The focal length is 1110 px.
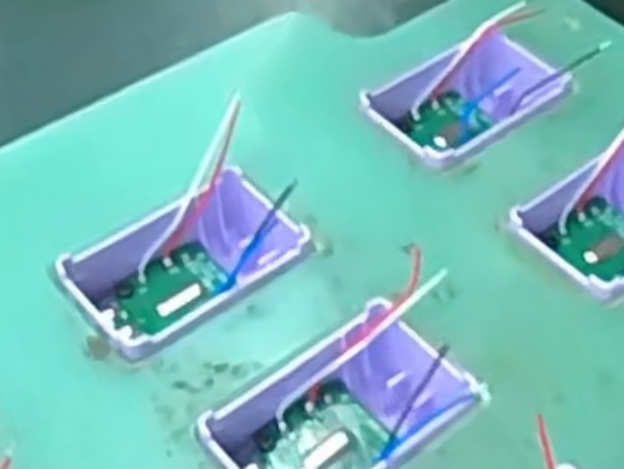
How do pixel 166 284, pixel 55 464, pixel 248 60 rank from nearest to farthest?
pixel 55 464, pixel 166 284, pixel 248 60

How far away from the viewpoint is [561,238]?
0.169 m

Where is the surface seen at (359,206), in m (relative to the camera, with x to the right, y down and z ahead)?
(0.007, -0.004, 0.162)

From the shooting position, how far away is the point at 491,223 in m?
0.160

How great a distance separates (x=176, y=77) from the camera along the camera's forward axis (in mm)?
178

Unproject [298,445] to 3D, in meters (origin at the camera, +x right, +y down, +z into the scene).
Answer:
(-0.002, 0.027, 0.143)

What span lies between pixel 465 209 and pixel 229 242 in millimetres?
36

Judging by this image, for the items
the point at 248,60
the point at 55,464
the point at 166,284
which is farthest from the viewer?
the point at 248,60

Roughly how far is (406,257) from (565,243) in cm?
2.9

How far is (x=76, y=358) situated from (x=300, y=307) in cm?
3.0

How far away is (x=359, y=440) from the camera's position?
0.470 ft

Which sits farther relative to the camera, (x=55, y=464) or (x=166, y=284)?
(x=166, y=284)

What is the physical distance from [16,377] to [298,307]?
3.7 centimetres

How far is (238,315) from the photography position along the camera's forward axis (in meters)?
0.146

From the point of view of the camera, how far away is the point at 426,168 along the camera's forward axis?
6.59 inches

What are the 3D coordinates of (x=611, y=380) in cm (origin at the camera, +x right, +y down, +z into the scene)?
(3.9, 1.9, 14.3)

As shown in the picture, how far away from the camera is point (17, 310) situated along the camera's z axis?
14.6 centimetres

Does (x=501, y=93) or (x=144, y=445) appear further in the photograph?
(x=501, y=93)

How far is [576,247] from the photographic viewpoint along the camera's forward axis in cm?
16.8

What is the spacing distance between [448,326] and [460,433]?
0.054 ft

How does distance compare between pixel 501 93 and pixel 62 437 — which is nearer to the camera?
pixel 62 437

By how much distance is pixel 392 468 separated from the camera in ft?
0.434

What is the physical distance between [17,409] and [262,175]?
51 millimetres
